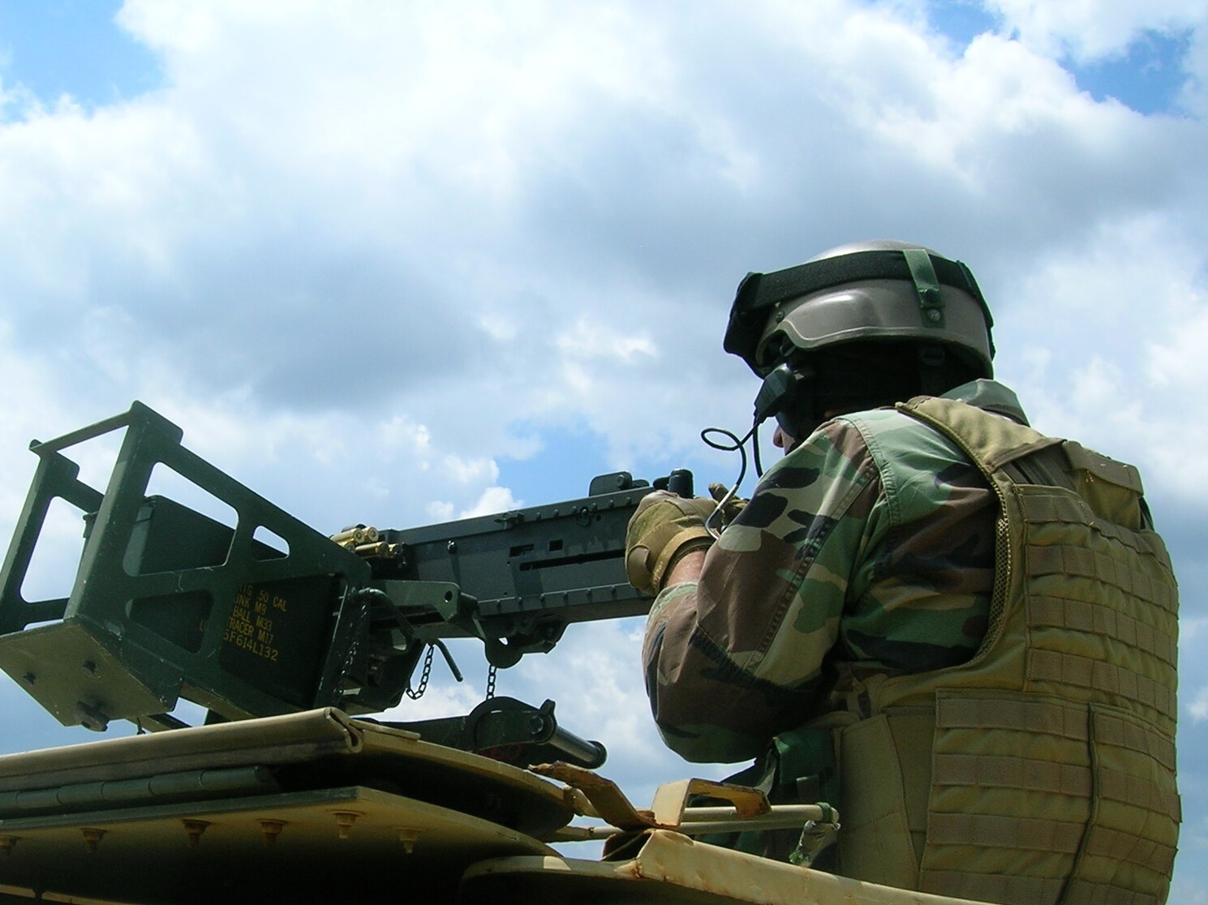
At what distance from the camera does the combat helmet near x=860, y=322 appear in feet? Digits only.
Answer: 7.5
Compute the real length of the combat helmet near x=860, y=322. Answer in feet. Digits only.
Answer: 0.9
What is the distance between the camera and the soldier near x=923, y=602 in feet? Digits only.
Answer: 6.5
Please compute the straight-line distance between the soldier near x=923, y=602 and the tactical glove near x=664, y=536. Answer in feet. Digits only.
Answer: 1.7
